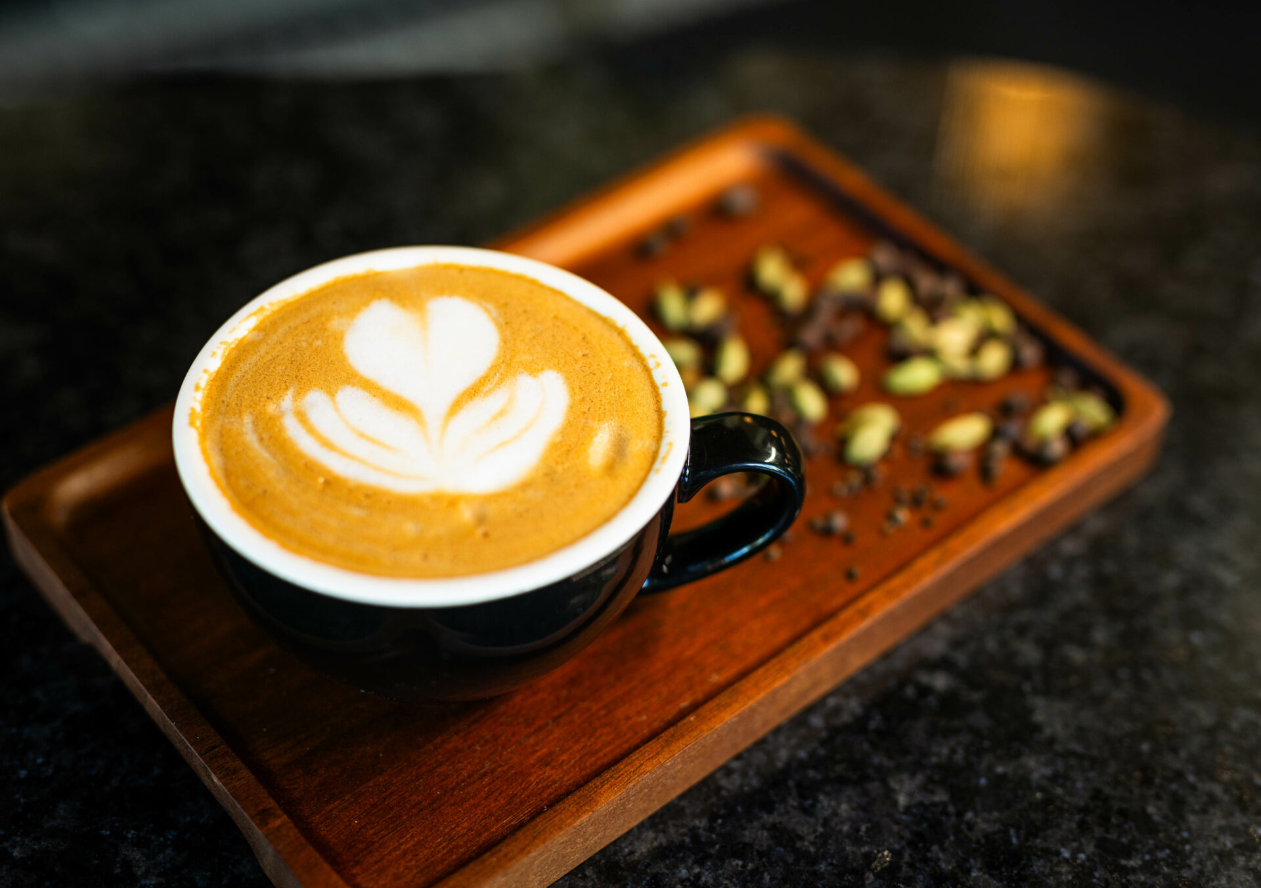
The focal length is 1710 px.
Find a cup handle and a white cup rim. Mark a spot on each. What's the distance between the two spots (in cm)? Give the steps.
Cup handle: at (747, 517), depth ~ 36.1 cm
White cup rim: at (429, 586), depth ~ 30.2 cm
Gap across the image ~ 6.1 cm
Depth gap = 36.1 - 30.2 = 5.9 cm
Straight-line distance = sqrt(gap across the image**2 + depth gap**2) = sqrt(6.1**2 + 5.9**2) = 8.5 cm
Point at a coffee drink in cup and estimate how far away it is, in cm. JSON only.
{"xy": [427, 423], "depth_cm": 33.1}
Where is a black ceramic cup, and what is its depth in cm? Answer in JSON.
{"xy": [507, 601], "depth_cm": 30.6}
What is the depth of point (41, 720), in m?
0.370
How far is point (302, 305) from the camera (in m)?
0.352
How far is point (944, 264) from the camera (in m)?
0.462
